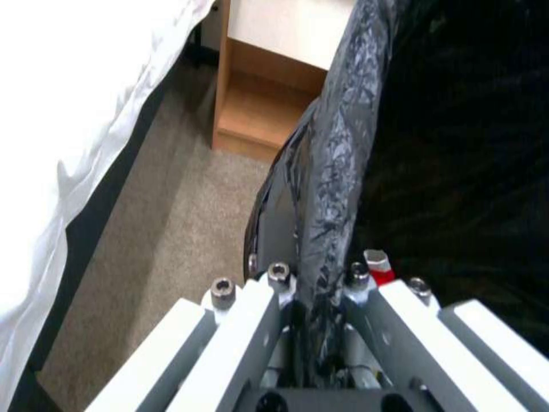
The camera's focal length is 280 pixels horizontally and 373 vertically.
| lens-to-point (247, 177) distance (cm) | 83 |
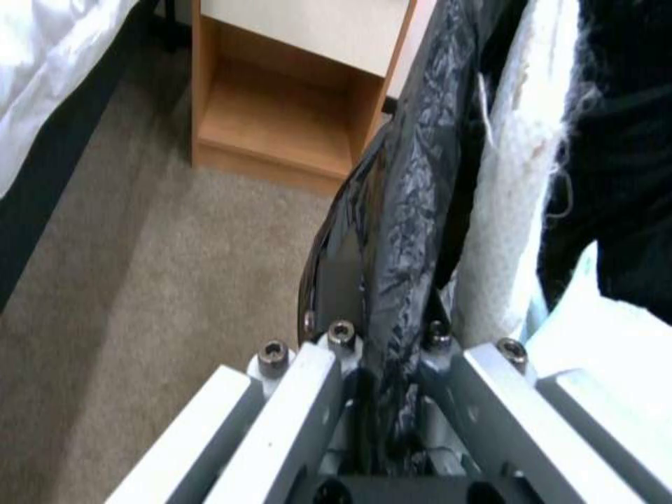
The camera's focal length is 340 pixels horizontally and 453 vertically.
| lens-to-point (58, 431) distance (cm) | 47 |
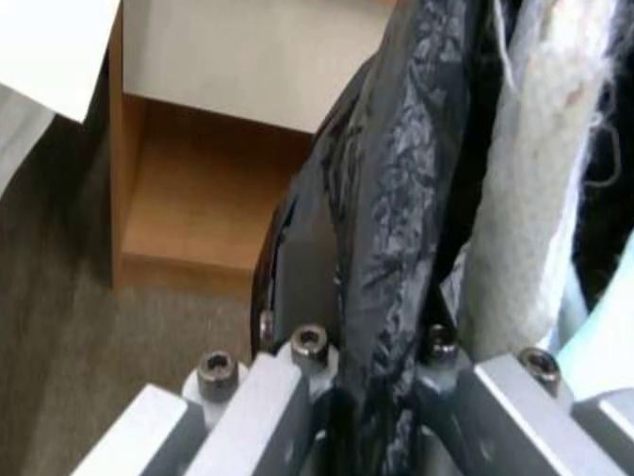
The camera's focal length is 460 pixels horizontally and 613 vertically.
| lens-to-point (60, 162) distance (cm) | 75 |
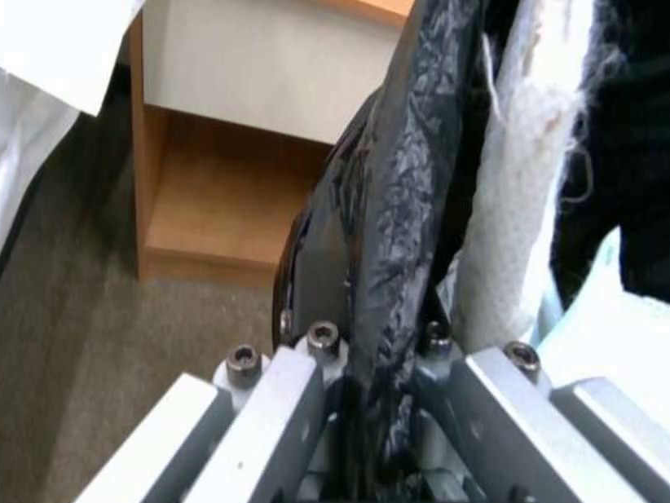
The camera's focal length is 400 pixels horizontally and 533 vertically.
| lens-to-point (48, 79) distance (cm) | 20 |
